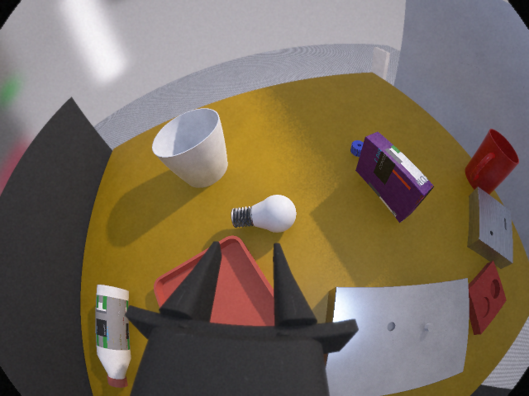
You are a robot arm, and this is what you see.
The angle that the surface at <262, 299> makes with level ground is 0°.
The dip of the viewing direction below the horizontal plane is 56°.
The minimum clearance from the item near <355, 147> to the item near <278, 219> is 147 mm.
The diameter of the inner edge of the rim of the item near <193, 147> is 107 mm.
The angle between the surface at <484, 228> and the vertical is 90°.
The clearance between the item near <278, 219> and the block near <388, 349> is 86 mm.
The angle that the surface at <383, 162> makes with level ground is 90°.
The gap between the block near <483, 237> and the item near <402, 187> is 121 mm.
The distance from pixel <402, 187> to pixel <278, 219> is 155 mm.
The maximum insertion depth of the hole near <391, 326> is 5 mm.
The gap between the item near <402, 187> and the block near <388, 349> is 91 mm.
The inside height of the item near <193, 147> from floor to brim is 86 mm.
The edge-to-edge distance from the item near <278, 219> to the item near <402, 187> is 121 mm.
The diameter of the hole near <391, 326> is 9 mm.
